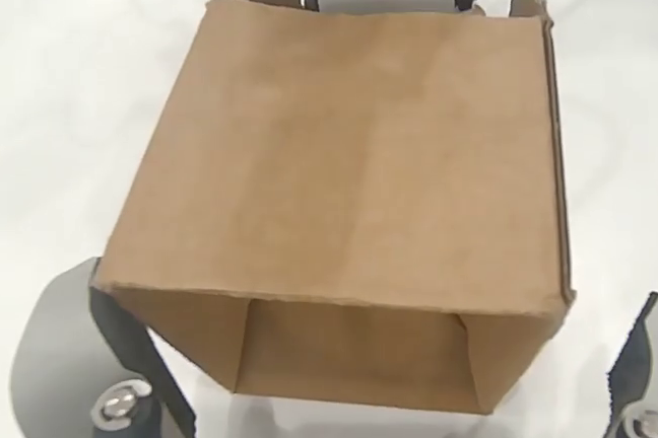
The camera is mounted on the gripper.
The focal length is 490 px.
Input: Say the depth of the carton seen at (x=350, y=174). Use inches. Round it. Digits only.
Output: 4
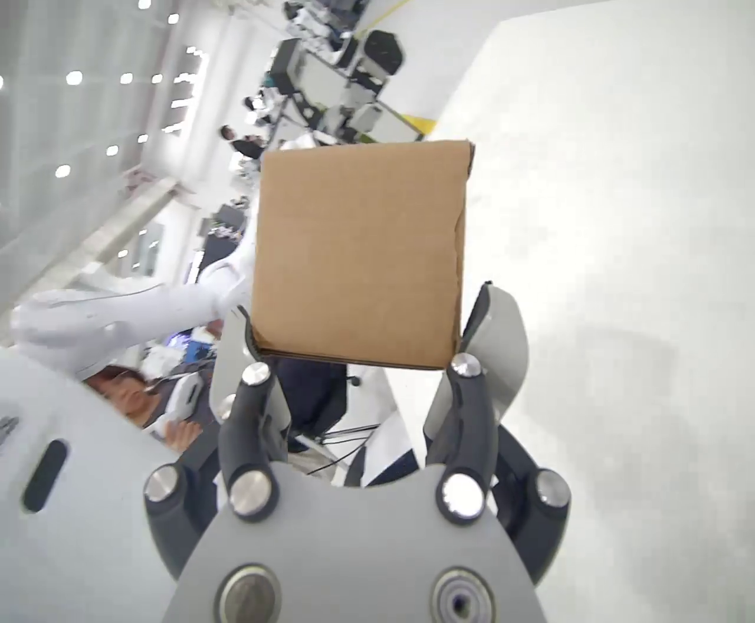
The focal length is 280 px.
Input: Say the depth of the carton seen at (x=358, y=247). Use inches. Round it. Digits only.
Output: 4
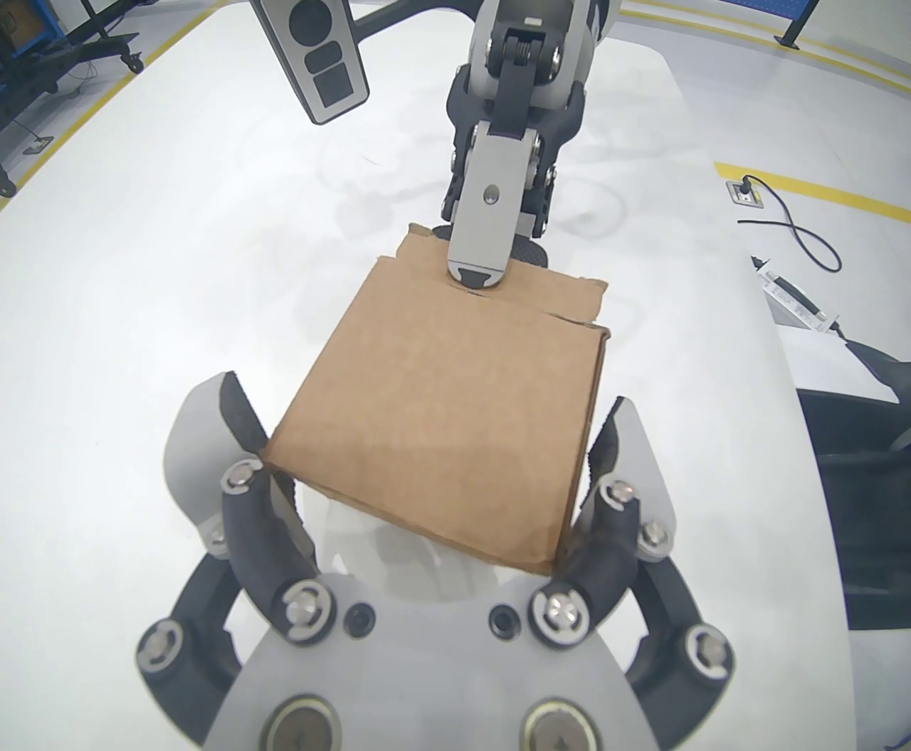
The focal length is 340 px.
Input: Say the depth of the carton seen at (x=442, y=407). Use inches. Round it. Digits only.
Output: 4
